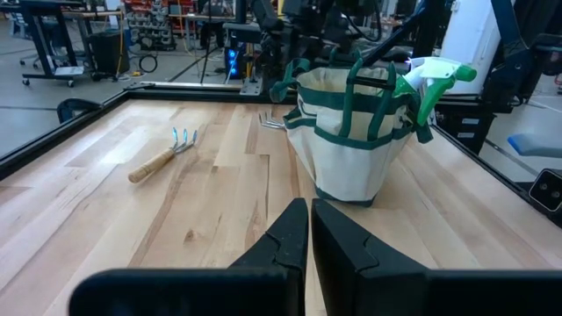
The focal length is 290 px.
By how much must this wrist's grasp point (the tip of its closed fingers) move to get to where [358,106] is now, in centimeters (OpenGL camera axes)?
(7.0, 7.6, -19.3)

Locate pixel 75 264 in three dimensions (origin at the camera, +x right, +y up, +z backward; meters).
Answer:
(-0.210, -0.105, -0.282)

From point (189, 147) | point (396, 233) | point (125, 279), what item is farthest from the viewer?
point (189, 147)

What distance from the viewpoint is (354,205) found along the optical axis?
0.387 meters

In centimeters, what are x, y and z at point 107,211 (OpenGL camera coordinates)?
(-21.9, -6.4, -35.0)

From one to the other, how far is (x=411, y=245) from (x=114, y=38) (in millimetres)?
3658

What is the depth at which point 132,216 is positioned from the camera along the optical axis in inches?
13.59

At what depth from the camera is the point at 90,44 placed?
299.4 centimetres

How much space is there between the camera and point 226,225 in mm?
344

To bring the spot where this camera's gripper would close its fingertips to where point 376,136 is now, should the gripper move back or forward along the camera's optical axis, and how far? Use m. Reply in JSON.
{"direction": "forward", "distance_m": 0.205}

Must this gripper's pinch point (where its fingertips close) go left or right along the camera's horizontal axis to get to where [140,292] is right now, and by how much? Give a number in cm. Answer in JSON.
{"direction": "left", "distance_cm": 2.8}

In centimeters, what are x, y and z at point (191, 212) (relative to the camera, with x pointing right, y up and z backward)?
(-11.6, -6.6, -35.8)

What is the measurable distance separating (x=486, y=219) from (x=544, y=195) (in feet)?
0.324

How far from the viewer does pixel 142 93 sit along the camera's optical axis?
69.5 cm

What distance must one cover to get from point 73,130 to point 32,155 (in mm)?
97

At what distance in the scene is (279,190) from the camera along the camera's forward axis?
40.3 centimetres

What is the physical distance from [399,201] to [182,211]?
29.4cm

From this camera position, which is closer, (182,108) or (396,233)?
(396,233)

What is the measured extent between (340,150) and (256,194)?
137 millimetres

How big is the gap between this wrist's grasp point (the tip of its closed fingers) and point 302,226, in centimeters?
3.0

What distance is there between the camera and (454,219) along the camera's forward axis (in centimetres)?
37.2

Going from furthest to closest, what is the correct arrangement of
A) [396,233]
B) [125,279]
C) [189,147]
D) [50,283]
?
[189,147], [396,233], [50,283], [125,279]

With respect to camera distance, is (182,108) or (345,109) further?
(182,108)

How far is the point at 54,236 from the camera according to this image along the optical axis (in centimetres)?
31.1

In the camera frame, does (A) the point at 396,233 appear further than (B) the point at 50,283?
Yes

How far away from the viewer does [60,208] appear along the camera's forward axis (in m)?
0.349

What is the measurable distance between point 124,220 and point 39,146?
10.06 inches
